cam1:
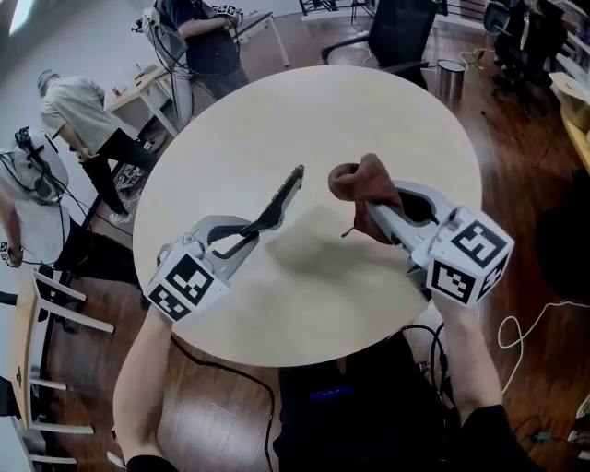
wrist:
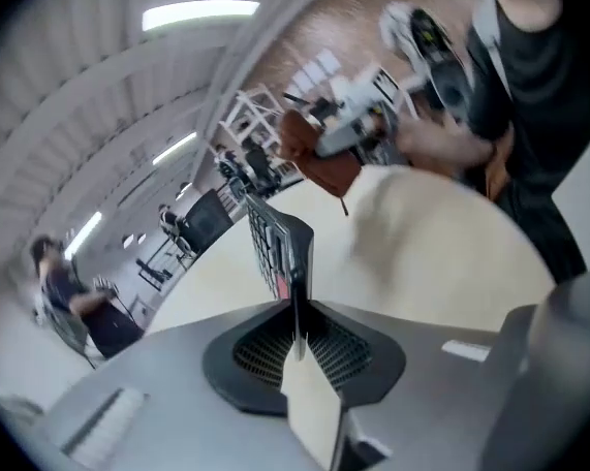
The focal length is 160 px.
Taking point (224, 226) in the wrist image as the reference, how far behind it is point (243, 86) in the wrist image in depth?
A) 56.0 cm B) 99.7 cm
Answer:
B
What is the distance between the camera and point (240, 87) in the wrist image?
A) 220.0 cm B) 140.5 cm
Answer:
A
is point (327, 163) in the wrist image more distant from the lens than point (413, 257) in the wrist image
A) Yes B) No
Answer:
A
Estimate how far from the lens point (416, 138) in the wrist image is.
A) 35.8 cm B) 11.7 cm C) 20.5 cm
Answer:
C
